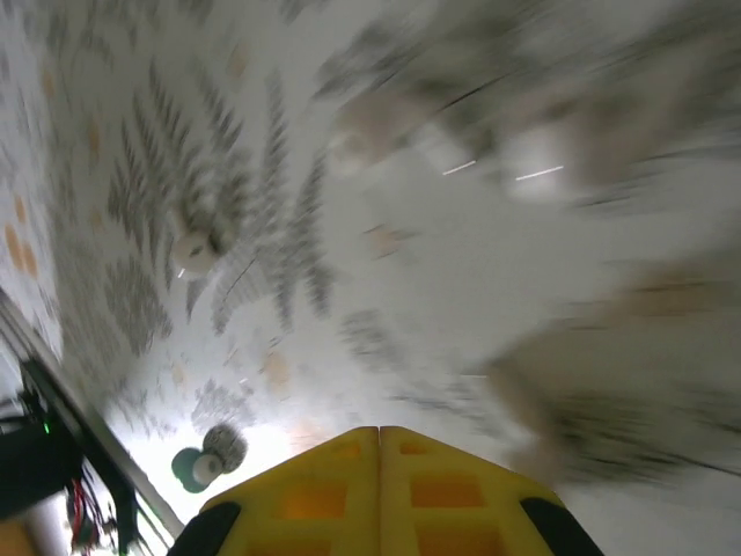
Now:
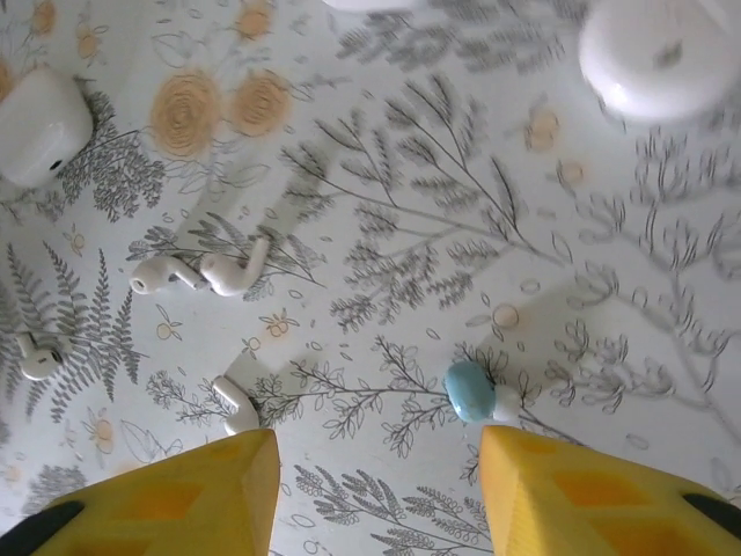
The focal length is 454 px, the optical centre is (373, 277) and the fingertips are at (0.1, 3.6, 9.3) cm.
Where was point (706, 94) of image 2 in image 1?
out of view
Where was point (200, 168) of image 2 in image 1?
out of view
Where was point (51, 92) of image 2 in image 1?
out of view
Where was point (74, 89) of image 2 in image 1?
out of view
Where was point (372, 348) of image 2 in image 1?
out of view
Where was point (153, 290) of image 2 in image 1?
[366, 162]
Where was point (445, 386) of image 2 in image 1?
out of view
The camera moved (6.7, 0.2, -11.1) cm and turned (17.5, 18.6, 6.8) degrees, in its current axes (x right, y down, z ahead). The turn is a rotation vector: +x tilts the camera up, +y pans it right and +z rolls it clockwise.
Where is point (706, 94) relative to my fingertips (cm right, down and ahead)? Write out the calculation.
Same point in image 1: out of view, so can't triangulate
Estimated depth ≈ 12.8 cm
Right of the camera = (x - centre x) × depth / focal length = (706 - 373) × 12.8 / 454 = 9.4 cm
Down from the camera = (y - centre y) × depth / focal length = (94 - 277) × 12.8 / 454 = -5.2 cm
Offset = (right, down, depth) - fingertips = (9.4, -5.2, 12.8) - (0.1, 3.6, 9.3) = (9.3, -8.8, 3.5) cm
Between the fingers? no
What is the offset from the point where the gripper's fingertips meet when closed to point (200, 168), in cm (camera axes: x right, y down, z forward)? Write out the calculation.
Same point in image 1: out of view, so can't triangulate
Estimated depth ≈ 21.1 cm
Right of the camera = (x - centre x) × depth / focal length = (200 - 373) × 21.1 / 454 = -8.0 cm
Down from the camera = (y - centre y) × depth / focal length = (168 - 277) × 21.1 / 454 = -5.1 cm
Offset = (right, down, depth) - fingertips = (-8.0, -5.1, 21.1) - (0.1, 3.6, 9.3) = (-8.1, -8.7, 11.8) cm
Between the fingers? no
